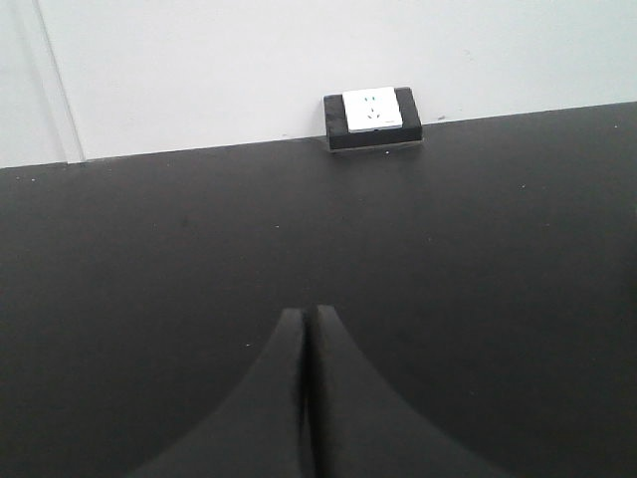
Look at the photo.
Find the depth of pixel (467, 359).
0.339 meters
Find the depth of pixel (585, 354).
0.334 meters
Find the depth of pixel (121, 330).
0.406 meters
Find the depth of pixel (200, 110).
0.839 meters
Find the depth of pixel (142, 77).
0.807 meters
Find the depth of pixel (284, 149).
0.805 meters
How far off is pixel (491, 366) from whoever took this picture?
0.331 meters
